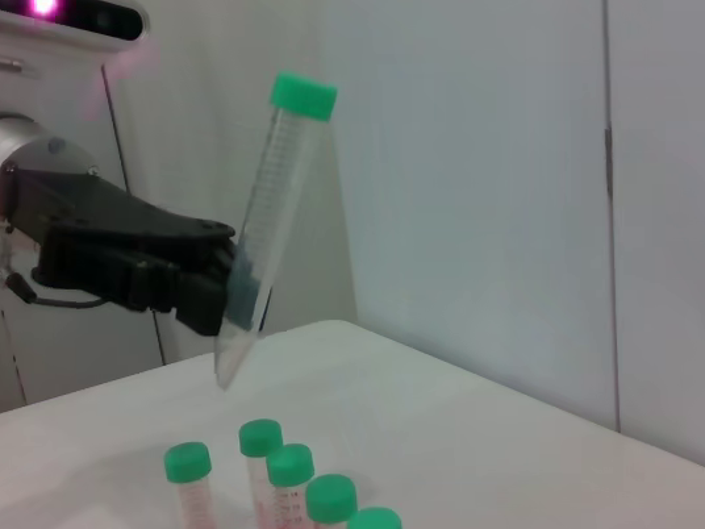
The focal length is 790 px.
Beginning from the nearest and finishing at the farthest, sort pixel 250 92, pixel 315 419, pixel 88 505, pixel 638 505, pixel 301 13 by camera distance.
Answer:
1. pixel 638 505
2. pixel 88 505
3. pixel 315 419
4. pixel 301 13
5. pixel 250 92

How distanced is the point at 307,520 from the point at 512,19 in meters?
0.428

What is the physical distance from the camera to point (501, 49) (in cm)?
64.2

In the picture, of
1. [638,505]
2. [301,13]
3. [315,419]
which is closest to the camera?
[638,505]

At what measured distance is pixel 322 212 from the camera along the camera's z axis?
50.46 inches

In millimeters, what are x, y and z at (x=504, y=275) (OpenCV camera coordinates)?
(133, 10, 702)

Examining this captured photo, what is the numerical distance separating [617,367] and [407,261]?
0.910 feet

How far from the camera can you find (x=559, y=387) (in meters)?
0.675

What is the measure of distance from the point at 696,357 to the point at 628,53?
8.19 inches

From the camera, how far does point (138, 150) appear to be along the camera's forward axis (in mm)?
1950

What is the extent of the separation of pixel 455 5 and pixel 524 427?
353 mm

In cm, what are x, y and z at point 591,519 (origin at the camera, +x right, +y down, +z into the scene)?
(15.0, 16.0, 50.7)

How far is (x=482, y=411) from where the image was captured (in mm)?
679

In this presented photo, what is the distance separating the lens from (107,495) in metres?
0.605

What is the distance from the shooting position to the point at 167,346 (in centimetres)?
216.4

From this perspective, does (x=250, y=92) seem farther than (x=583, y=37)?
Yes

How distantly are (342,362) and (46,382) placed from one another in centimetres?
151.9

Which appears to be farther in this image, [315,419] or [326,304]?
[326,304]

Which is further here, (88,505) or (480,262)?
(480,262)

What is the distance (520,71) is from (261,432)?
37.9 cm

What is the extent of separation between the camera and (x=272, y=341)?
0.920m

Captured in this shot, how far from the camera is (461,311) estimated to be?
2.534ft

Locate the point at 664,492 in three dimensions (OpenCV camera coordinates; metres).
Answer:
(0.203, 0.149, 0.527)
